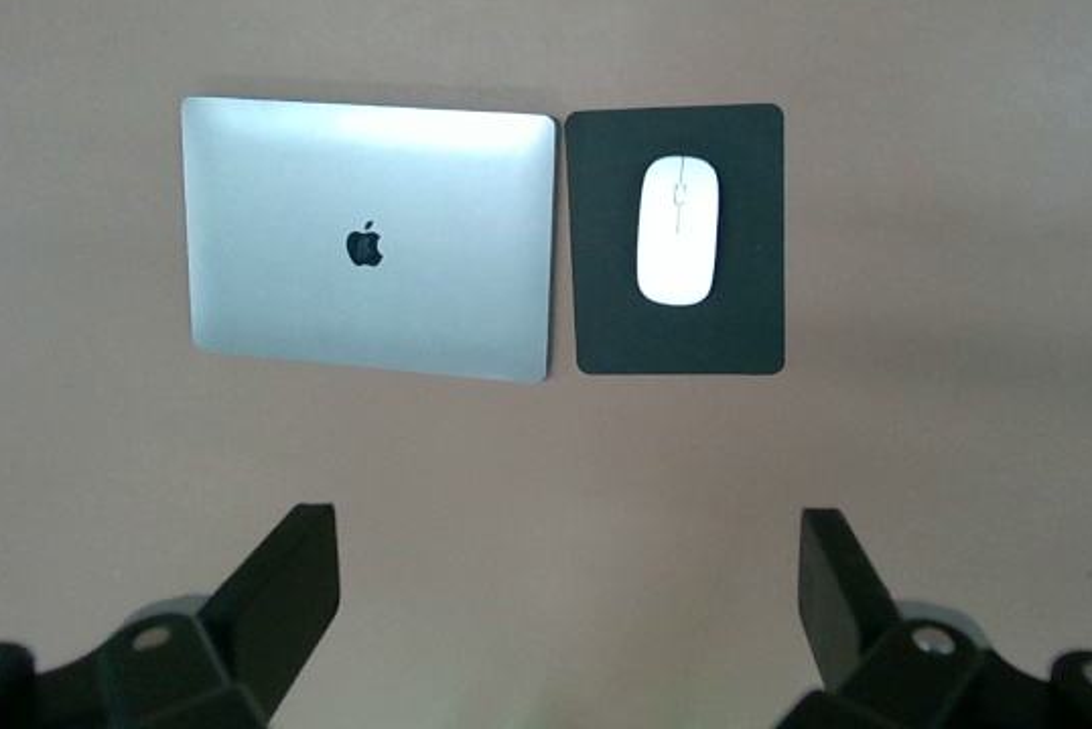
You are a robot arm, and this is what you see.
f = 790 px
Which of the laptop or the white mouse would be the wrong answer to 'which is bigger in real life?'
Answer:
the white mouse
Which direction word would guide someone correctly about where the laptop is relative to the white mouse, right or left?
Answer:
left
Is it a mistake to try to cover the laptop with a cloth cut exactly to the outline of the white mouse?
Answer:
yes
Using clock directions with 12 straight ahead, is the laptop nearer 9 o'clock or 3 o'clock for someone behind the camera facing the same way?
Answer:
9 o'clock
